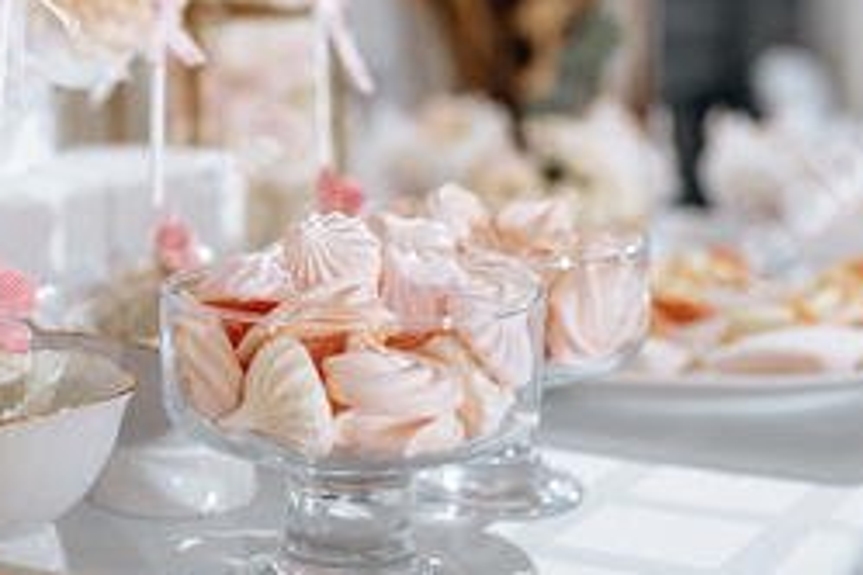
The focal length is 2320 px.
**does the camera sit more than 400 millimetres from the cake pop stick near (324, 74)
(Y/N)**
Y.

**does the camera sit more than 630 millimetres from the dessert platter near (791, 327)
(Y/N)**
Y.

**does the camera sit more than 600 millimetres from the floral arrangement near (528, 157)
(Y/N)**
Y.

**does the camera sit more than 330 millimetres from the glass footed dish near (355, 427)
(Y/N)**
Y.

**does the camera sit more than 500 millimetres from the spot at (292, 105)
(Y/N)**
Y.

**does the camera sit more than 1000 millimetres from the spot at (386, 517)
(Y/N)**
N.

